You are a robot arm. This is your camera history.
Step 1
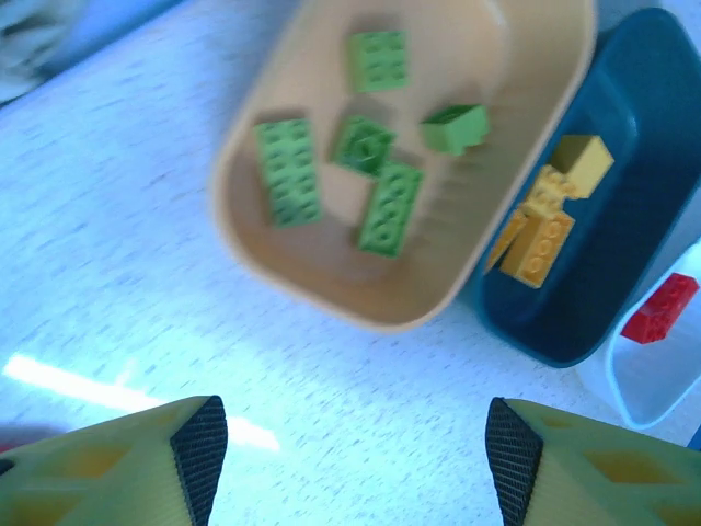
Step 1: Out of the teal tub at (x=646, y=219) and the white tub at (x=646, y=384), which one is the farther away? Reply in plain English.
The white tub is the more distant one.
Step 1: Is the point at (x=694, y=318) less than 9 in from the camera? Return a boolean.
False
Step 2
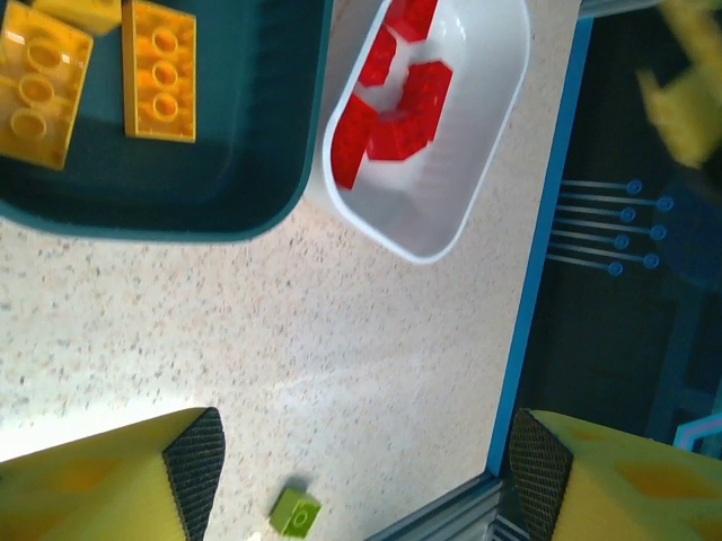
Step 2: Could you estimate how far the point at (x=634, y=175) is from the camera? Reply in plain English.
22.6 in.
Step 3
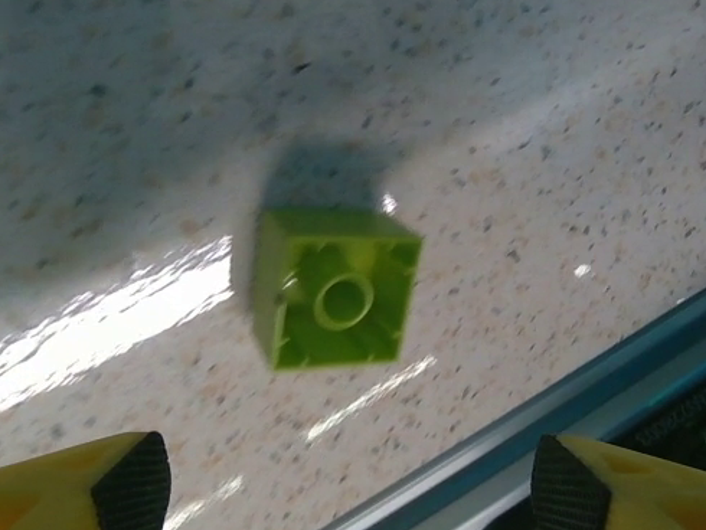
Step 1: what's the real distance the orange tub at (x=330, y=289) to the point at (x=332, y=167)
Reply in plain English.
Roughly 3.1 in.
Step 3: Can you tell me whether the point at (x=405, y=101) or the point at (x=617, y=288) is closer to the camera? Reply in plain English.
Should be the point at (x=405, y=101).
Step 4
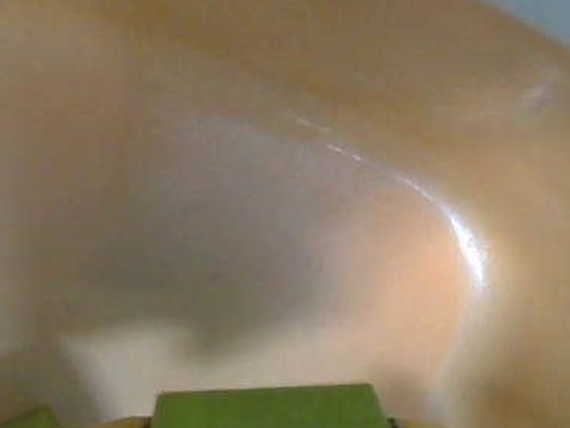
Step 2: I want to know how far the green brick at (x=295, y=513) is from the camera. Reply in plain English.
It's about 14.6 in away.
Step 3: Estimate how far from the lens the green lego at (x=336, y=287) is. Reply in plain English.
Close to 4.9 in.
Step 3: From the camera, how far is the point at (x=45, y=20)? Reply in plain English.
Estimated at 3.9 in.
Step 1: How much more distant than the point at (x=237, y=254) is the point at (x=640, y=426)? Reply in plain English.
Something like 8.1 in.
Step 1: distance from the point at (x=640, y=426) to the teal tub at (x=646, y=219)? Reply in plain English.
About 8.0 in.
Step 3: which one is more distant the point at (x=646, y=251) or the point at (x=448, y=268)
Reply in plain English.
Farther: the point at (x=646, y=251)
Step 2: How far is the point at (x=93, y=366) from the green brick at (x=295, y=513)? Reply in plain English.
Roughly 8.4 in in a straight line.
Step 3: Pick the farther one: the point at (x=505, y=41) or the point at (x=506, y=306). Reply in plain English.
The point at (x=506, y=306), it's more distant.
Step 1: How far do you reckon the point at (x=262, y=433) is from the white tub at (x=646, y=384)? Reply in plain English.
roughly 15.9 in
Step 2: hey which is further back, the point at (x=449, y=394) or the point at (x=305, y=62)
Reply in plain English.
Farther: the point at (x=449, y=394)
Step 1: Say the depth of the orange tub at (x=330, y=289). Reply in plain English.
That's 10.3 in.
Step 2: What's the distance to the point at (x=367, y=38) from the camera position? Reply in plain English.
Estimated at 10.3 in.
